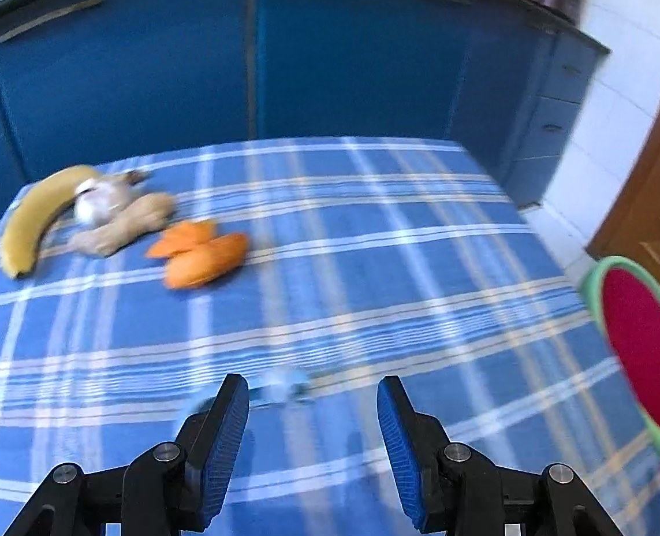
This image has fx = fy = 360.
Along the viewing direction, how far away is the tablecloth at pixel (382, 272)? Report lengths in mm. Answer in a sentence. The tablecloth at pixel (382, 272) lies at roughly 250 mm from the camera.
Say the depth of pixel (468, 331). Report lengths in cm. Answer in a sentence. The camera is separated from pixel (468, 331) by 22.0 cm.
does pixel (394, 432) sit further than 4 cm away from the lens Yes.
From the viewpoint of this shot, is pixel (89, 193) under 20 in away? Yes.
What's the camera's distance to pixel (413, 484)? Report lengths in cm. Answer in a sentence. Relative to the camera, pixel (413, 484) sits at a depth of 7.0 cm.
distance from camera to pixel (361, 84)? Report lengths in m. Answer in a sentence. From where the picture was taken, pixel (361, 84) is about 0.594 m away.
